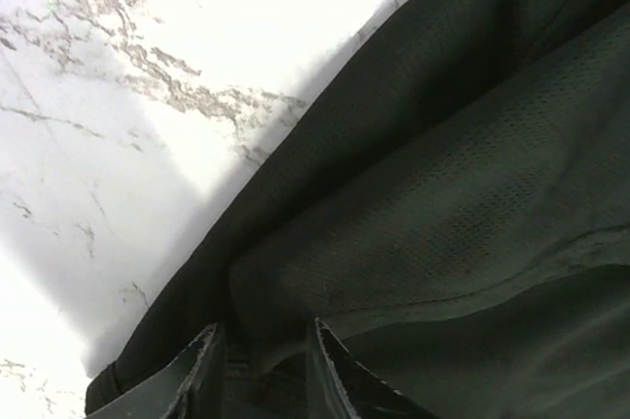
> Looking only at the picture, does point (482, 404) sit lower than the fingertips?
yes
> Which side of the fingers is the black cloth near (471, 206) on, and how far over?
51 millimetres right
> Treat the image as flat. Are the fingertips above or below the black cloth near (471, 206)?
below
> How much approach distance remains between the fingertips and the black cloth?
10 millimetres
